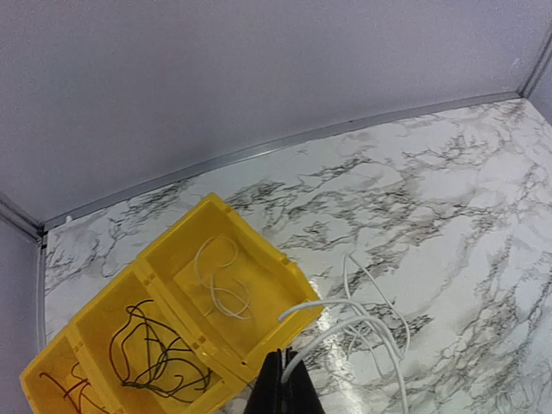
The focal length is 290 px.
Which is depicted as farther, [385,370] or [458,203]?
[458,203]

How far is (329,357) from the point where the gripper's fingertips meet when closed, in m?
0.247

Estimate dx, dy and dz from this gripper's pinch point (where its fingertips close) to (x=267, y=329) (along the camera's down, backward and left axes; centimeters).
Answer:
(8.4, -23.2, 1.7)

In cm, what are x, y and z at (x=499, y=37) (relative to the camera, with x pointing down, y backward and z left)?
(-35.0, -39.4, -43.7)

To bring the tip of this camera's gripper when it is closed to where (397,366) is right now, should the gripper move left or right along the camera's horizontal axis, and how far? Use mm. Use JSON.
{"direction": "right", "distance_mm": 132}

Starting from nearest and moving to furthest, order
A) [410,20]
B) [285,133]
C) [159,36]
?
1. [159,36]
2. [410,20]
3. [285,133]

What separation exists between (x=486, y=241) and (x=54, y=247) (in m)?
0.702

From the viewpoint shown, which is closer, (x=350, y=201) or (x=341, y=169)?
(x=350, y=201)

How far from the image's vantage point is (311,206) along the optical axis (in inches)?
15.99

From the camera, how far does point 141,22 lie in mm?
257

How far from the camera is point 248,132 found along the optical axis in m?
0.459

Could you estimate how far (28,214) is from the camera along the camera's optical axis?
41.3 cm

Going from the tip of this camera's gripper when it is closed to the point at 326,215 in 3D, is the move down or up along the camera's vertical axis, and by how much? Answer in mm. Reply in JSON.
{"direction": "up", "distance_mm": 50}

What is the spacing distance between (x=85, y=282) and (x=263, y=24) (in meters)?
0.442

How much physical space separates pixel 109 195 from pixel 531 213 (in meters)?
0.741

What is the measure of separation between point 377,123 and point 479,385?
43.9 centimetres

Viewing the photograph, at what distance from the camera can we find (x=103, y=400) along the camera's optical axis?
218 millimetres

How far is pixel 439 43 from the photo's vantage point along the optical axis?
0.391 m

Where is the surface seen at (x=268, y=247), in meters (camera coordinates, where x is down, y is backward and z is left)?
(0.035, -0.296, 0.013)

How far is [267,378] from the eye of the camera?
73 millimetres

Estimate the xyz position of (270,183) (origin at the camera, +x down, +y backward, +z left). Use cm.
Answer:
(-4.4, -43.0, 1.6)

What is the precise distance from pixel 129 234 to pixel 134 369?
7.91 inches

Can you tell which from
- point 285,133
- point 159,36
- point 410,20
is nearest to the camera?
point 159,36

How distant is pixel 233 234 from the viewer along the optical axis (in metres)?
0.384

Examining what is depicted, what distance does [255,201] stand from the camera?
41.7 cm

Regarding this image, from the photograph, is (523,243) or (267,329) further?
(523,243)

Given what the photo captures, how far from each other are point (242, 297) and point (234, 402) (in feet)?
0.425
